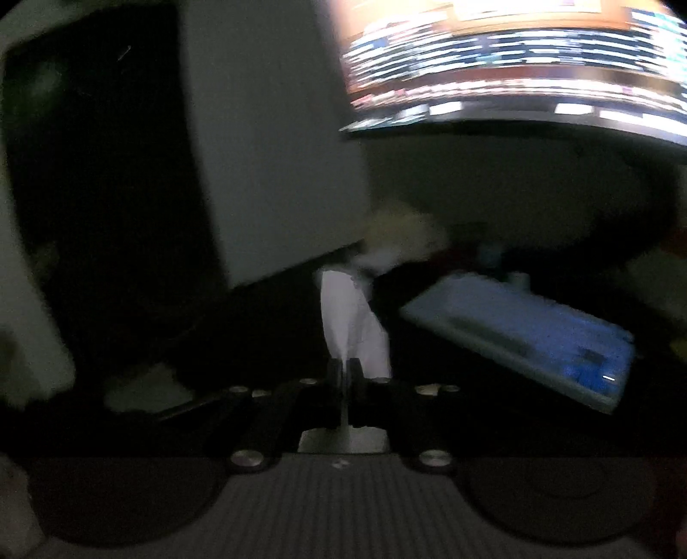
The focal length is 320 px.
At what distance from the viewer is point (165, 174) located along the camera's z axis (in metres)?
0.966

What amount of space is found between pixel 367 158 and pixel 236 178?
501 millimetres

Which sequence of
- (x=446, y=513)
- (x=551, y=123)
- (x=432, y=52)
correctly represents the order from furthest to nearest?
1. (x=432, y=52)
2. (x=551, y=123)
3. (x=446, y=513)

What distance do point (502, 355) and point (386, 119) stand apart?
0.333 m

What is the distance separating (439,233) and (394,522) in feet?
1.953

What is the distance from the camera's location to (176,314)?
1.624 feet

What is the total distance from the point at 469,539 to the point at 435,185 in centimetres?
71.3

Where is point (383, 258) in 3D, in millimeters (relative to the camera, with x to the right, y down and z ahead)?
(71, -72, 610)

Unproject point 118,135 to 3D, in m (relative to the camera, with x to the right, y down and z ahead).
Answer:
(-0.783, -0.551, 0.792)

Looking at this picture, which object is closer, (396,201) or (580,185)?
(580,185)

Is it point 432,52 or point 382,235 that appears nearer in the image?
point 432,52

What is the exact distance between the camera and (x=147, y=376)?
39.7 cm

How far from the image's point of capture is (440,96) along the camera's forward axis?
0.307m

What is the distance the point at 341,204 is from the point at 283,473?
90.9 centimetres

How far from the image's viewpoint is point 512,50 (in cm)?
21.5

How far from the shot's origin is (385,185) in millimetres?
778

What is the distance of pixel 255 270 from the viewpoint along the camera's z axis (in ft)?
3.779

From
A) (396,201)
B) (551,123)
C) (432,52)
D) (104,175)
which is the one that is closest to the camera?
(551,123)

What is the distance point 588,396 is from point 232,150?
1.149m

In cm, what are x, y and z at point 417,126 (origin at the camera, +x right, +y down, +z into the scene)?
(9.0, -21.0, 35.3)

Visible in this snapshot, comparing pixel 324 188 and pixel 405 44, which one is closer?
pixel 405 44

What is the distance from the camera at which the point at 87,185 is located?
760 millimetres

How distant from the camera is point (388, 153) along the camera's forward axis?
726 millimetres
